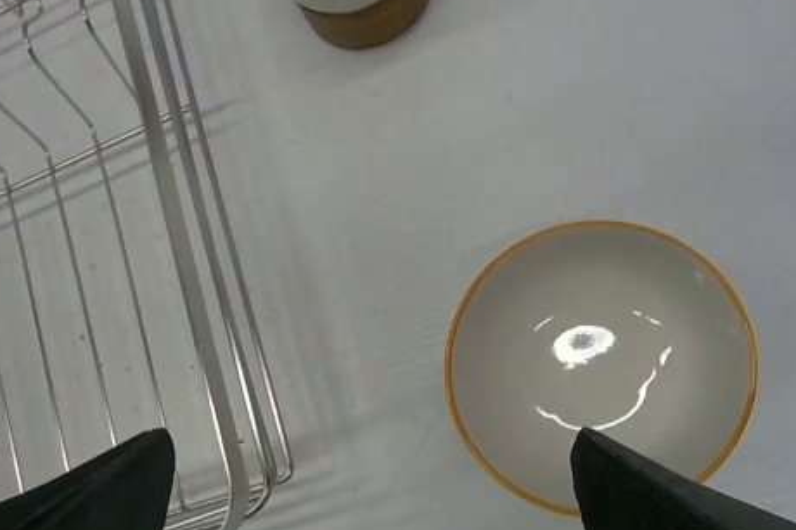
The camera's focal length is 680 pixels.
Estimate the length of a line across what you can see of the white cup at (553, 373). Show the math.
Physical size ≈ 11.2 cm
Opposite edges: (448, 402), (747, 322)
Size in the image = sqrt((747 - 448)^2 + (402 - 322)^2) = 310 px
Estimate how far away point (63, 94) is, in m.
0.40
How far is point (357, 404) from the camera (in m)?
0.33
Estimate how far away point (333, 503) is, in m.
0.33
